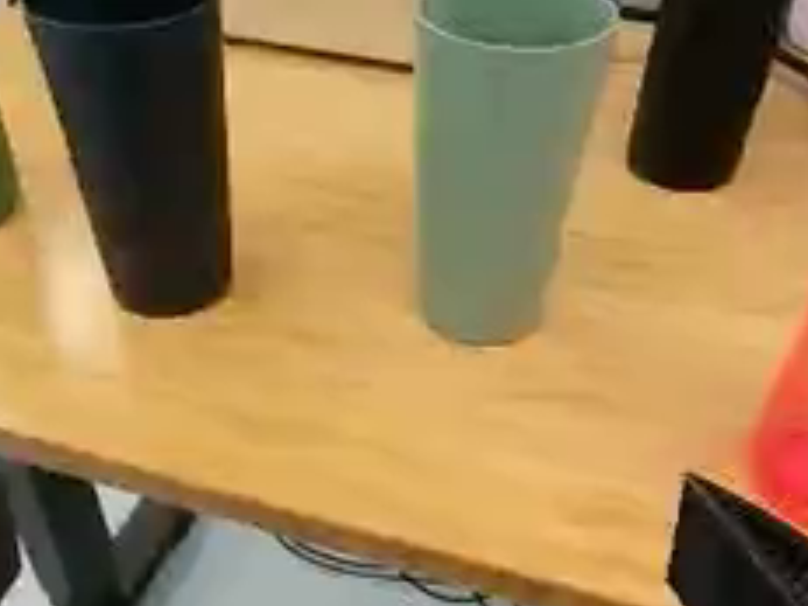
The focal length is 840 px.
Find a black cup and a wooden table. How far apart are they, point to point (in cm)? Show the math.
Black cup: at (131, 138), depth ~ 36.6 cm
Wooden table: at (351, 394), depth ~ 39.9 cm
Offset in the image plane ~ 15.1 cm
Depth offset = 39.9 - 36.6 = 3.3 cm
Straight-line distance = sqrt(offset in the image plane**2 + depth offset**2) = sqrt(15.1**2 + 3.3**2) = 15.5 cm
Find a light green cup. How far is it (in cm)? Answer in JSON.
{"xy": [512, 145], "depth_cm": 34.8}
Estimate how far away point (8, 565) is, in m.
0.177
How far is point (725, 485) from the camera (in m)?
0.360
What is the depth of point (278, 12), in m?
0.660
